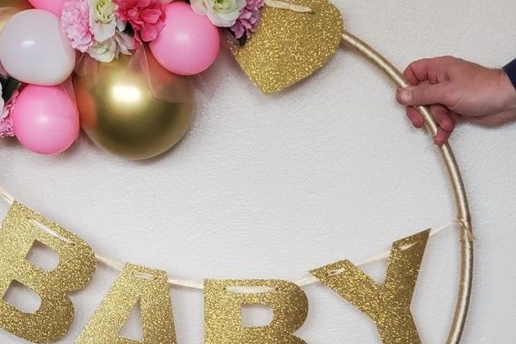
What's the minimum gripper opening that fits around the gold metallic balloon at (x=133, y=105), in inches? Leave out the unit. 6.3
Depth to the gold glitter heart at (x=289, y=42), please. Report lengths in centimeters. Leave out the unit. 160.0
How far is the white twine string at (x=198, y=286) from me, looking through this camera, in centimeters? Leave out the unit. 166.1
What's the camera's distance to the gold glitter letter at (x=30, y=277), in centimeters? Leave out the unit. 164.3
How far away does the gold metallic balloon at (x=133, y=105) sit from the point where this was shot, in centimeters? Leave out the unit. 155.2
